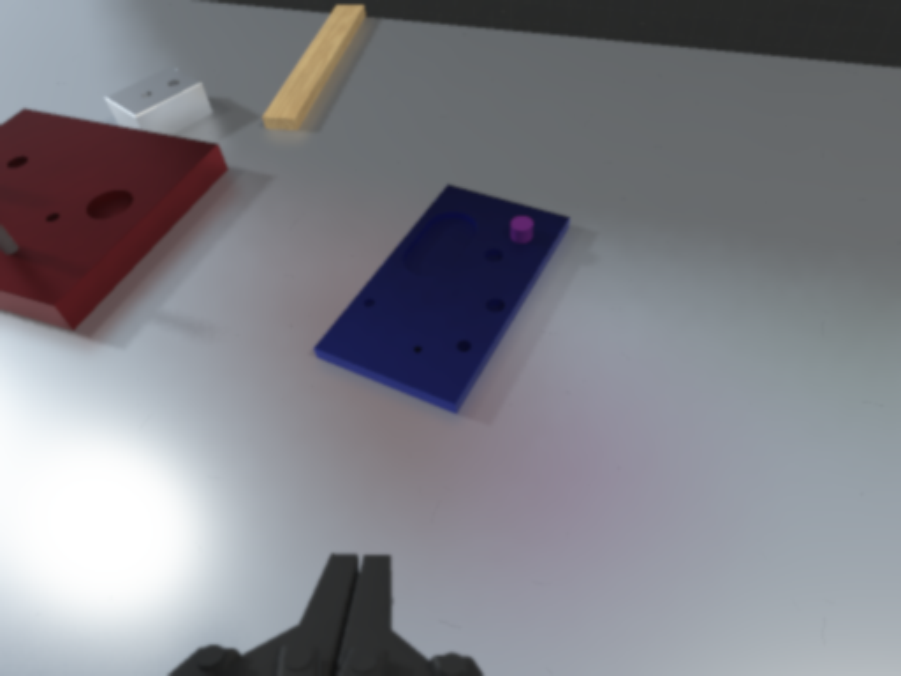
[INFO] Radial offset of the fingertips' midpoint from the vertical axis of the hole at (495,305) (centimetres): 21.1
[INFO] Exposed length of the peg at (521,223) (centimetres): 1.0
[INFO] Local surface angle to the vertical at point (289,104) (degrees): 89
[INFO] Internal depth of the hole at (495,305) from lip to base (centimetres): 0.6
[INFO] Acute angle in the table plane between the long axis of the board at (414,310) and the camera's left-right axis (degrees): 62
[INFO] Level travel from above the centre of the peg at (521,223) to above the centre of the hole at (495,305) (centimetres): 6.2
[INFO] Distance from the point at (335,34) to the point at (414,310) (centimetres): 36.7
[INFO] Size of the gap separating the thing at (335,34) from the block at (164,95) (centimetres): 5.7
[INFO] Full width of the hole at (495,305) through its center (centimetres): 1.1
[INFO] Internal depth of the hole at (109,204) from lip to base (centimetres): 0.8
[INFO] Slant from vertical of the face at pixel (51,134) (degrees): 90
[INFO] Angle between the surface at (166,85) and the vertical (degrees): 87
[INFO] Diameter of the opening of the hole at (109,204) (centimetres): 3.2
